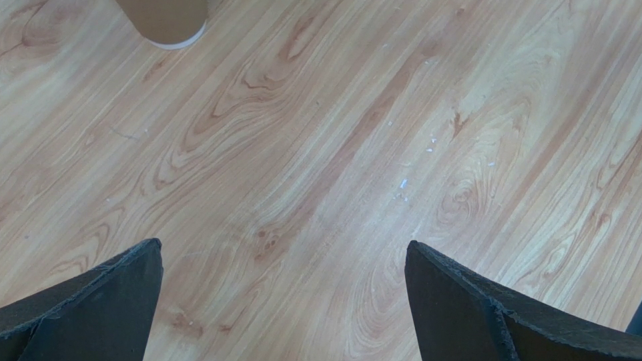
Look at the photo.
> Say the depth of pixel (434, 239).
36.3 centimetres.
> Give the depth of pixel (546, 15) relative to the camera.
I'd say 43.1 centimetres.
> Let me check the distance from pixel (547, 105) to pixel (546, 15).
I'd say 9.2 centimetres.
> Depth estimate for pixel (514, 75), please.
Close to 41.1 centimetres.
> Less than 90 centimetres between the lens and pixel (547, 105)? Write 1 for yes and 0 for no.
1
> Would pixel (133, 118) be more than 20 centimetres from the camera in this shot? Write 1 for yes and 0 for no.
1
